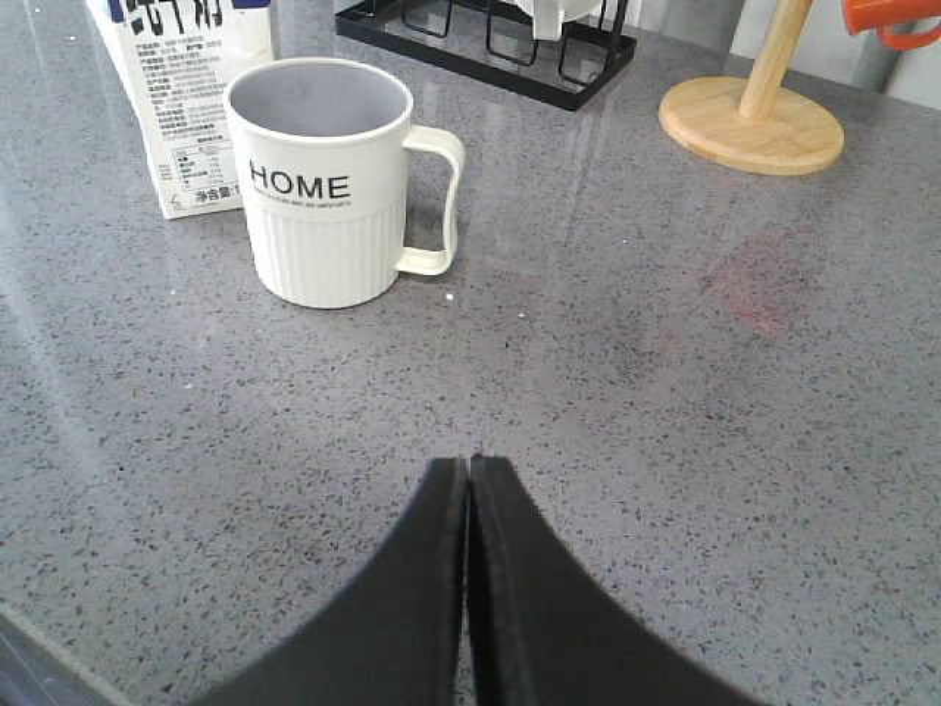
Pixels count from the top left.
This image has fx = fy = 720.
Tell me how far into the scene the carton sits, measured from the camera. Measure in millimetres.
approximately 350 mm
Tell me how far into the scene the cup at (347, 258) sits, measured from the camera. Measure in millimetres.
approximately 340 mm
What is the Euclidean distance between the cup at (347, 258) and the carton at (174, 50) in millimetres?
approximately 131 mm
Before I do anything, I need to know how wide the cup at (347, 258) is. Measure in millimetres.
approximately 103 mm
